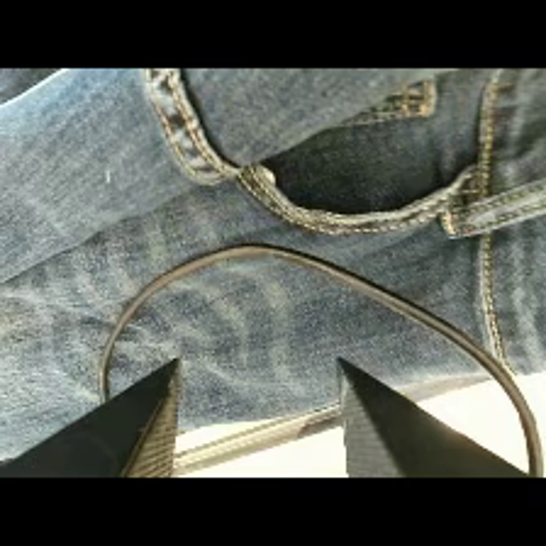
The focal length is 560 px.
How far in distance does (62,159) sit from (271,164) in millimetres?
70

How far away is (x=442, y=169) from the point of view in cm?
18.7

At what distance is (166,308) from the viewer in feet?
0.819

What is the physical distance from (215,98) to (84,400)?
205 millimetres

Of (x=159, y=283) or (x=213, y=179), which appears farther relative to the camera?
(x=159, y=283)

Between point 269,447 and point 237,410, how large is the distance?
6.0cm

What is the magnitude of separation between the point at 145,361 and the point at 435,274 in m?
0.141

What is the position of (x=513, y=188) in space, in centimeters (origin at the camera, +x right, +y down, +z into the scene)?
(8.9, -3.7, 18.1)

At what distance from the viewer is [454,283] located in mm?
201

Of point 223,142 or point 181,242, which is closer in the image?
point 223,142

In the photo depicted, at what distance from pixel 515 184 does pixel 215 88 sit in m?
0.106

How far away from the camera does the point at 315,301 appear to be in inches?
8.95

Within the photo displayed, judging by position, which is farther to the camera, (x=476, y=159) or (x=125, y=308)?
(x=125, y=308)

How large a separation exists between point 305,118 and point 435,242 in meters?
0.085

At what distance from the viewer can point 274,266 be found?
0.223 metres

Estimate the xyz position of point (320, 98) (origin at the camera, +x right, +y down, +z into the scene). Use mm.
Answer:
(20, -49, 133)

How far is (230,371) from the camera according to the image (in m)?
0.255

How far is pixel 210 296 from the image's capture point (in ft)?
0.788

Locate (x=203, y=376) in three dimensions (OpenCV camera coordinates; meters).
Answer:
(-0.016, 0.035, 0.263)

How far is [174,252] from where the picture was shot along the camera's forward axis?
0.743ft

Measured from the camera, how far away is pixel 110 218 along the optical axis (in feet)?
0.654
